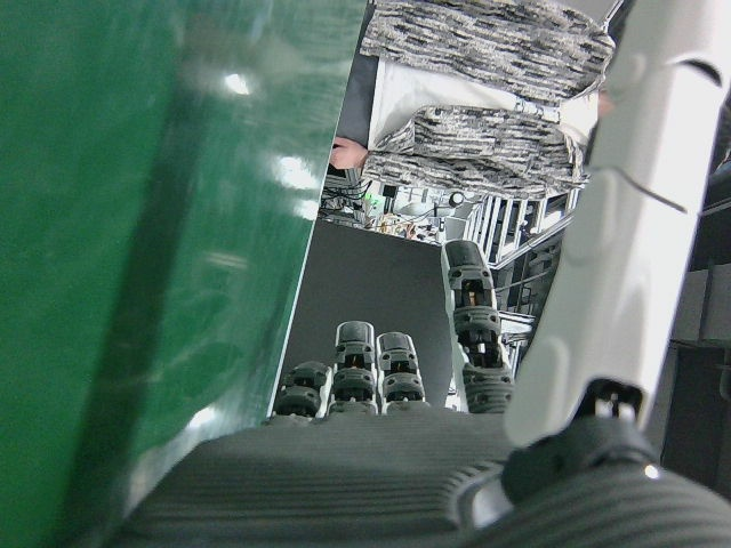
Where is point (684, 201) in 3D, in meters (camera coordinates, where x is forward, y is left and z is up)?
(0.069, -0.042, 0.010)

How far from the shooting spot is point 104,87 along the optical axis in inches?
2.53

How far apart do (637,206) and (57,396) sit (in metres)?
0.081

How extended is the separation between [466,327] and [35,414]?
14.6 cm

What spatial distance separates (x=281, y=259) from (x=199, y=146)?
145 millimetres

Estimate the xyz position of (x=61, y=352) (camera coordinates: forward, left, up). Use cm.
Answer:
(6.9, 4.0, -1.0)

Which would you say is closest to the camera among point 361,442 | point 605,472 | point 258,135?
point 605,472

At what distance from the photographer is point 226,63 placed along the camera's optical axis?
0.337 feet

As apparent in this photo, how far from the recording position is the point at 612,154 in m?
0.072

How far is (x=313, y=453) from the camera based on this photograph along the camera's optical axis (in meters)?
0.081

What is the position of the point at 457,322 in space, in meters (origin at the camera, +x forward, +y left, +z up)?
(0.195, -0.033, -0.016)

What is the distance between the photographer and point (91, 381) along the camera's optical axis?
0.261 ft

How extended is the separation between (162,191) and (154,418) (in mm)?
50

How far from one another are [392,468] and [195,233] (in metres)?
0.062

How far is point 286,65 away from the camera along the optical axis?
150 millimetres

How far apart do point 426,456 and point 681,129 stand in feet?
0.189

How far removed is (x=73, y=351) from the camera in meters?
0.072

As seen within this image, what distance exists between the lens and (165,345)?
0.106m

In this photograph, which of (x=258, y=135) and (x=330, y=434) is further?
(x=258, y=135)

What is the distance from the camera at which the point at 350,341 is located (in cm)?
23.2

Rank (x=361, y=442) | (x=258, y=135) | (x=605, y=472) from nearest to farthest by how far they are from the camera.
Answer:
1. (x=605, y=472)
2. (x=361, y=442)
3. (x=258, y=135)

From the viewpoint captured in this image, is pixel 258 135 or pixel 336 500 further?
pixel 258 135
